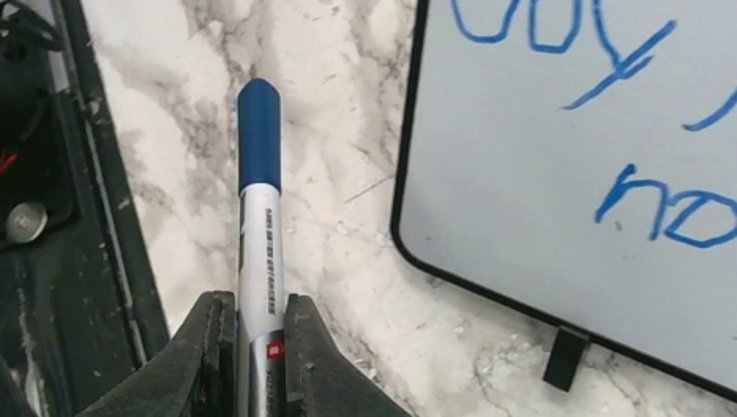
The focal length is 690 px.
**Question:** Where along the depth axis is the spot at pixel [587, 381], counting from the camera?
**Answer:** 33.2 centimeters

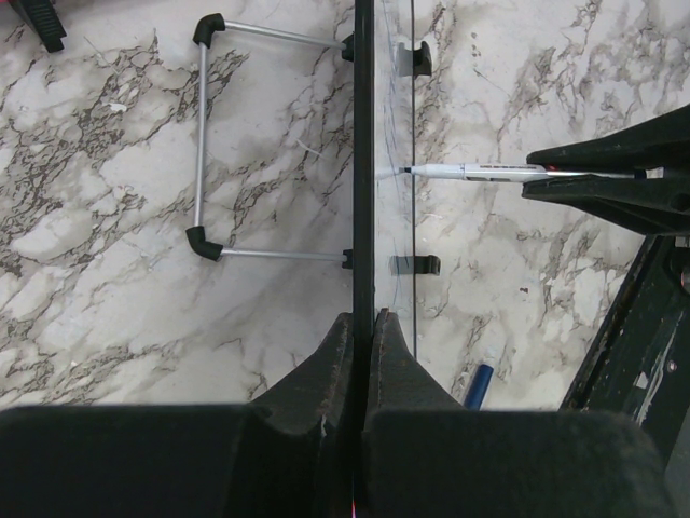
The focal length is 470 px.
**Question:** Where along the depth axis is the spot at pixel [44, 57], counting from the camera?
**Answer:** 28.3 centimeters

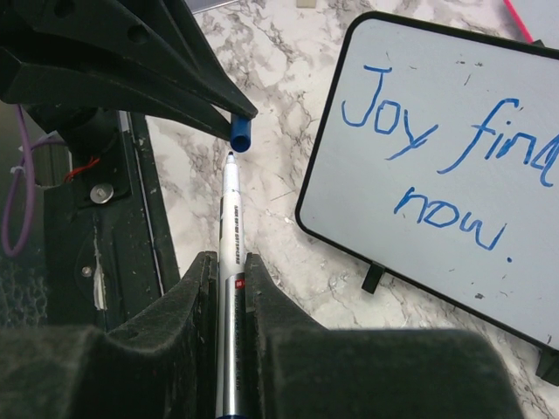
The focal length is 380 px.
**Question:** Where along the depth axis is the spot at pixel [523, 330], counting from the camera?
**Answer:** 33.2 centimeters

